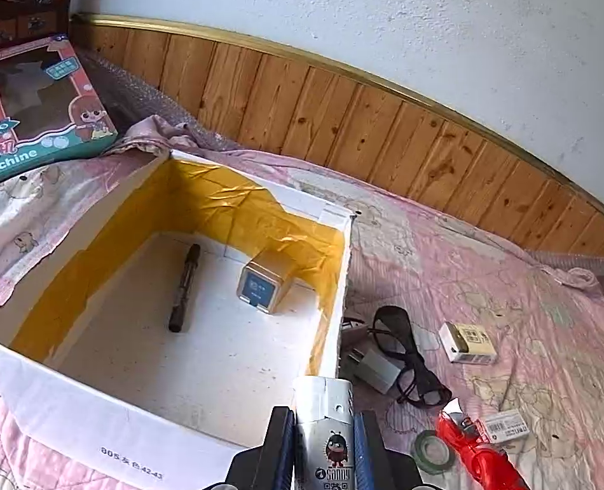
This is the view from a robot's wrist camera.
The distance between the lens and the cardboard box near column 171, row 346 is 0.353 m.
Between the charger near column 377, row 368 and the point at column 552, row 344, the one that lies farther from the camera is the point at column 552, row 344.
Between the point at column 491, row 63 and the small cube near column 259, row 287, the distance is 0.618 m.
Along the camera's viewing axis, the black marker near column 183, row 296 is 0.397 m out.
The photo places the point at column 291, row 243 at a depth of 0.463 m.
